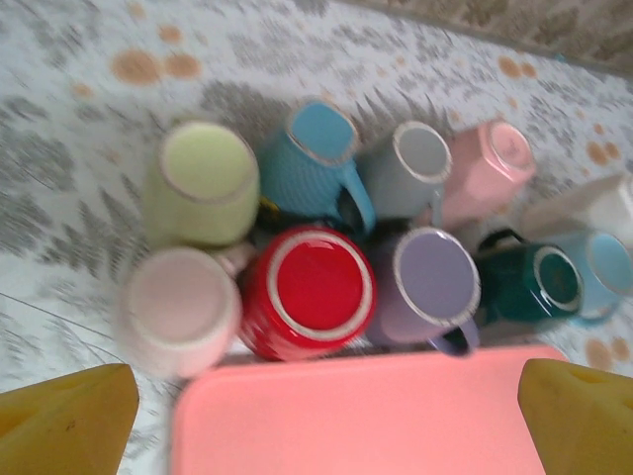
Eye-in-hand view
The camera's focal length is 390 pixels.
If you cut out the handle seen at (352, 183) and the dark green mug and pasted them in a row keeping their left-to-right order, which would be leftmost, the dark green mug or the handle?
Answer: the handle
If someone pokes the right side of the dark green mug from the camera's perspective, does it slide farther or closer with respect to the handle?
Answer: closer
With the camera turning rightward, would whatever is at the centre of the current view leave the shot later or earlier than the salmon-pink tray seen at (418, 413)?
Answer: earlier
